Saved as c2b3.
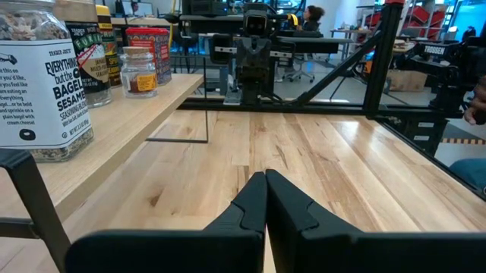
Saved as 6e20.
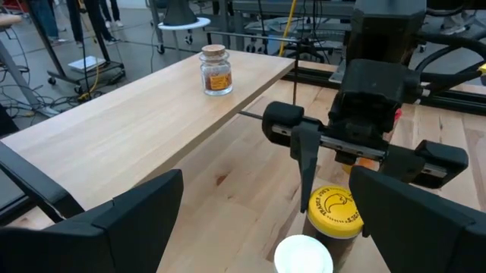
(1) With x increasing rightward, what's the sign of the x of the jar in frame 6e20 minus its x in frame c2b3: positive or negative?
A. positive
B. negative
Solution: A. positive
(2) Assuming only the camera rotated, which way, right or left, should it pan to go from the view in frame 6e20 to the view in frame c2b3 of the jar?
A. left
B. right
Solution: B. right
